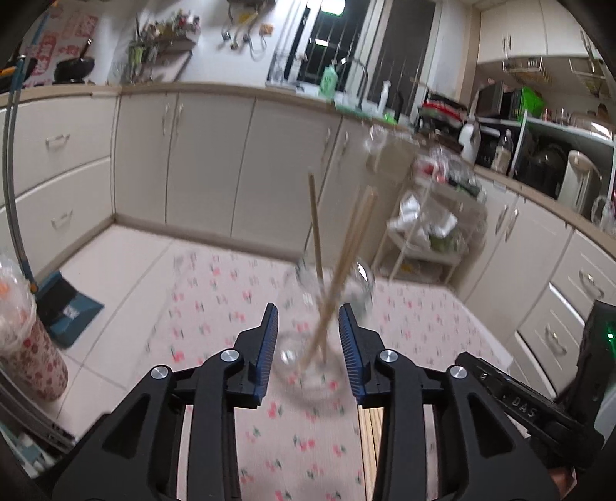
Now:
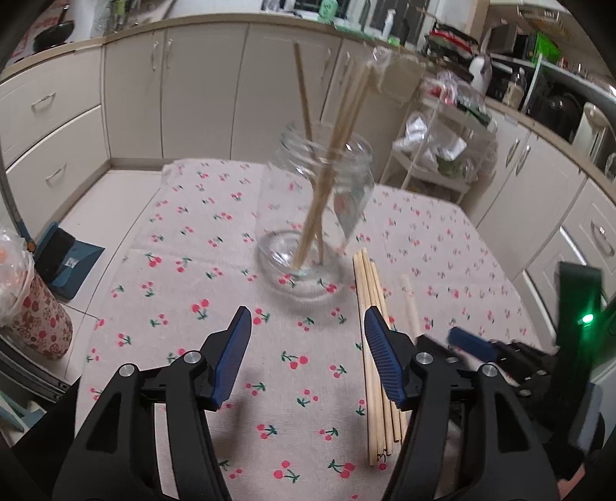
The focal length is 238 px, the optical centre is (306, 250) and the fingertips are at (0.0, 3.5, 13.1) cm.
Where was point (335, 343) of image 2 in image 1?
[336, 430]
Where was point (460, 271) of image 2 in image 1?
[448, 355]
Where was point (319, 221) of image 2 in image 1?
[324, 331]
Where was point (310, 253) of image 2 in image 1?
[316, 356]
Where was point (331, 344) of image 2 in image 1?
[334, 430]
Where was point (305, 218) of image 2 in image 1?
[312, 329]
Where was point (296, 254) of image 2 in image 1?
[304, 360]
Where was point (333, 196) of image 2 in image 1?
[337, 311]
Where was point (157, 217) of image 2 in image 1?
[176, 312]
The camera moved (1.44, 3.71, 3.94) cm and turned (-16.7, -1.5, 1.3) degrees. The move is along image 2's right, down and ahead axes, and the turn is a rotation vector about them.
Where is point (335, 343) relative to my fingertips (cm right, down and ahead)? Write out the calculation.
Same point in image 1: (336, 430)
Lens distortion: too large to triangulate
Depth by eye ~ 17.3 cm
Right of the camera ~ 2.2 cm
Down from the camera ~ 7.2 cm
Offset = (right, down, depth) - fingertips = (2.2, 7.2, 17.3) - (0.0, 3.5, 13.1) = (2.2, 3.7, 4.2) cm
Between the fingers? no
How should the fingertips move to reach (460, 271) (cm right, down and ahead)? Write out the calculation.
Same point in image 1: (448, 355)
Lens distortion: too large to triangulate
Depth by eye ~ 27.1 cm
Right of the camera ~ 20.8 cm
Down from the camera ~ 2.9 cm
Offset = (right, down, depth) - fingertips = (20.8, 2.9, 27.1) - (0.0, 3.5, 13.1) = (20.8, -0.6, 14.0) cm
Between the fingers? no
